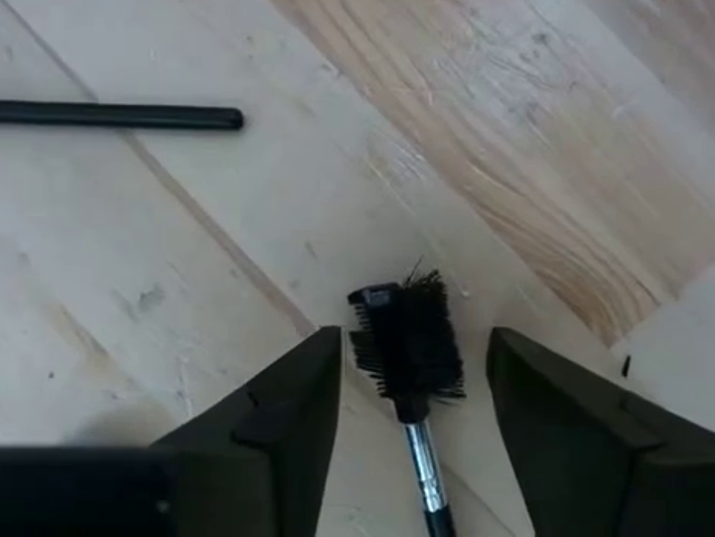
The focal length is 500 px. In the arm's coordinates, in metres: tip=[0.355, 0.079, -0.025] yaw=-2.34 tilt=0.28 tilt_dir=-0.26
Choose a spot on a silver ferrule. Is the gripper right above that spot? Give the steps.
Silver ferrule: pixel (419, 435)
Spot straight below the gripper: (420, 348)
Gap right in the image ≈ 0.001 m
Gap up in the image ≈ -0.013 m
Image right, in the arm's axes = (cos(yaw), sin(yaw)) = (cos(-2.34), sin(-2.34)) = (-0.696, -0.718)
Image up, in the arm's axes = (-sin(yaw), cos(yaw)) = (0.718, -0.696)
Move = gap right × image right + gap up × image up = 0.001 × (-0.696, -0.718) + (-0.013) × (0.718, -0.696) = (-0.010, 0.008) m
New position = tip + move = (0.355, 0.079) + (-0.010, 0.008) = (0.345, 0.087) m
Distance to move = √((-0.010)² + 0.008²) = 0.013 m
Lined up (within 0.02 m)? 0.013 < 0.02, so yes
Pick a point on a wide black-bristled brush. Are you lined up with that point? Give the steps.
Wide black-bristled brush: pixel (406, 346)
Spot straight below the gripper: (420, 348)
Gap right in the image ≈ -0.002 m
Gap up in the image ≈ 0.005 m
Image right, in the arm's axes = (cos(yaw), sin(yaw)) = (cos(-2.34), sin(-2.34)) = (-0.696, -0.718)
Image up, in the arm's axes = (-sin(yaw), cos(yaw)) = (0.718, -0.696)
Move = gap right × image right + gap up × image up = -0.002 × (-0.696, -0.718) + 0.005 × (0.718, -0.696) = (0.005, -0.002) m
New position = tip + move = (0.355, 0.079) + (0.005, -0.002) = (0.360, 0.077) m
Distance to move = √(0.005² + (-0.002)²) = 0.005 m
Lined up (within 0.02 m)? 0.005 < 0.02, so yes
